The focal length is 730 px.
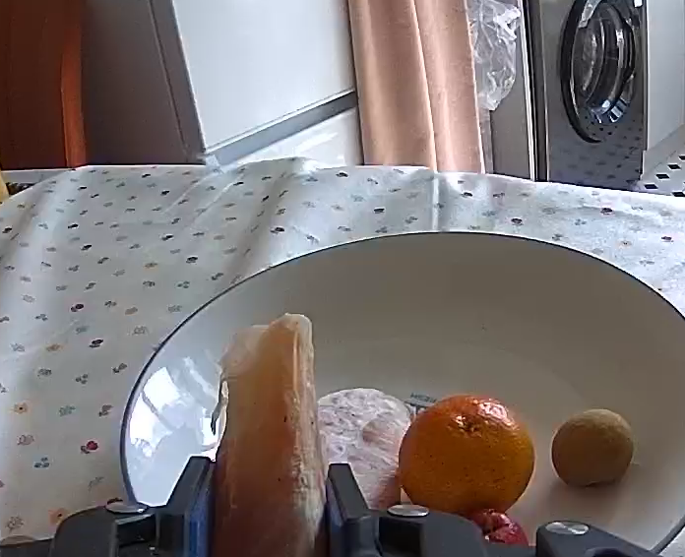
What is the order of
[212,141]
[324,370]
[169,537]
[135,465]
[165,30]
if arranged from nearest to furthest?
[169,537]
[135,465]
[324,370]
[165,30]
[212,141]

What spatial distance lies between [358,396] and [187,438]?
0.064 meters

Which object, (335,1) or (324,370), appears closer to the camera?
(324,370)

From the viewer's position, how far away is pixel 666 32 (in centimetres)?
202.6

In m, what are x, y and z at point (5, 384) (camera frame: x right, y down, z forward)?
(-0.163, 0.051, 0.327)

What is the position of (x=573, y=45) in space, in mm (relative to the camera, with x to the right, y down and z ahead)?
(564, -560, 1653)

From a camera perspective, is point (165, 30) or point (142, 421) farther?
point (165, 30)

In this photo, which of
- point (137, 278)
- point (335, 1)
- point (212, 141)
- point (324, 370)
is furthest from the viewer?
point (335, 1)

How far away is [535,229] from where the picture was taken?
40.8 centimetres

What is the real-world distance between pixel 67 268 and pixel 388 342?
233 mm

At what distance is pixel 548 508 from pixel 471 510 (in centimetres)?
3.3

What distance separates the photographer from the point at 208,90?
1.037 metres

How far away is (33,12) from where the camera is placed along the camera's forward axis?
42.83 inches

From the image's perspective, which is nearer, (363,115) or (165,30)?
(165,30)

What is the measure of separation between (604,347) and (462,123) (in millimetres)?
1119

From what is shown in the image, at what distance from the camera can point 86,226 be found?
19.40 inches

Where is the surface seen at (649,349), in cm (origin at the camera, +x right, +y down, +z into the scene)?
(11.5, 2.6, 25.7)

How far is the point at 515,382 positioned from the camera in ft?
0.930

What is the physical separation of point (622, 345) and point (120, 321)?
0.822 ft

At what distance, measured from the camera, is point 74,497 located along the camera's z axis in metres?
0.264

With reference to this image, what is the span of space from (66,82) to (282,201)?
2.381ft

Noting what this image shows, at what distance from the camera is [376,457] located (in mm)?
241

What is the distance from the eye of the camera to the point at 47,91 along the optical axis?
1.042 metres
